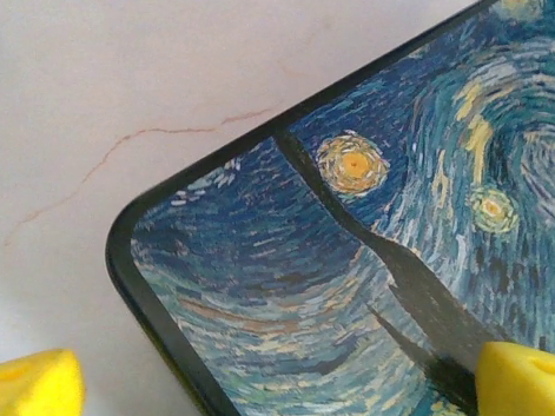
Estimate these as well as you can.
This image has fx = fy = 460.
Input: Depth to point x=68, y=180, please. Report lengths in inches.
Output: 7.3 inches
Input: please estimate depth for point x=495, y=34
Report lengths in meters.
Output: 0.139 meters
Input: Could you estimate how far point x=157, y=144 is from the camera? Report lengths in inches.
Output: 7.8 inches
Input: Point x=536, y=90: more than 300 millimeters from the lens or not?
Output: no
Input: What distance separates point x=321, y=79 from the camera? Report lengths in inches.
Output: 9.0 inches
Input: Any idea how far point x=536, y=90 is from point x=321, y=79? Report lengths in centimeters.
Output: 11.3 centimeters
